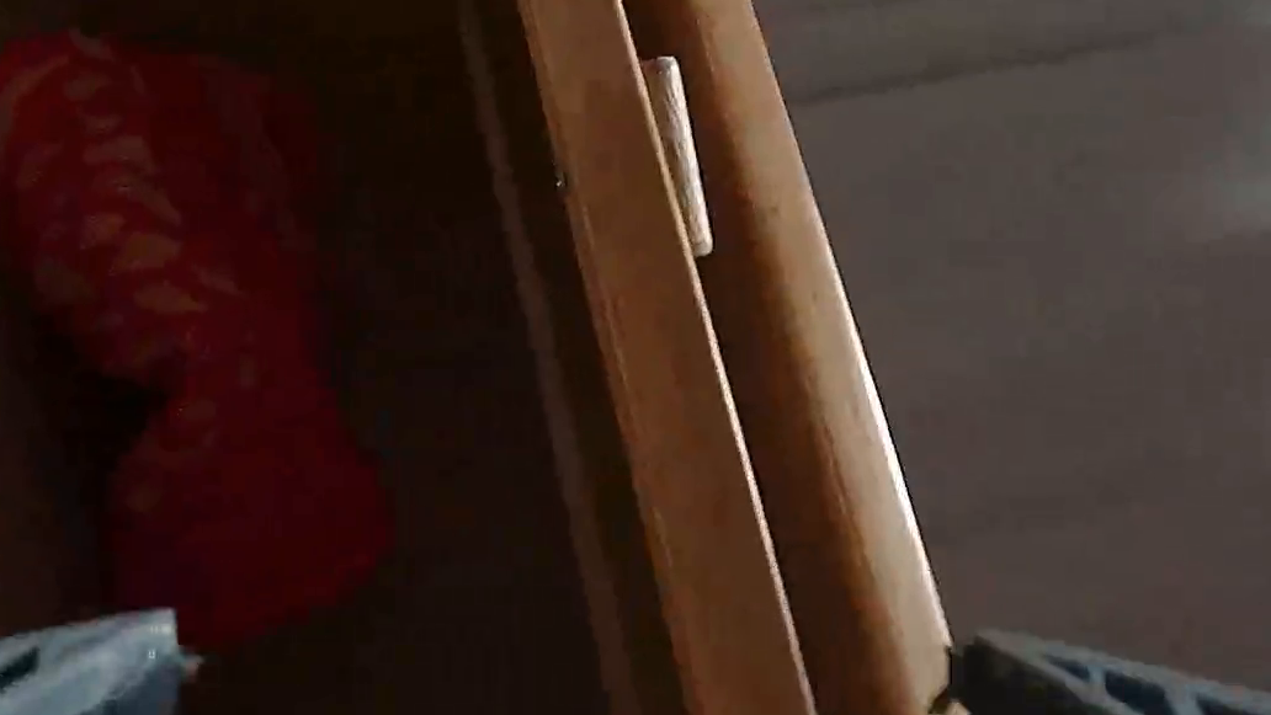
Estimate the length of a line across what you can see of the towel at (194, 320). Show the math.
Physical size ≈ 16.8 cm
Edge pixels: (93, 35), (301, 618)
Apparent size = √((301 - 93)² + (618 - 35)²) = 619 px
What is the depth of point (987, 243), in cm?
122.2
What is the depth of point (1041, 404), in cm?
116.2
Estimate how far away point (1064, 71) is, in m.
1.295
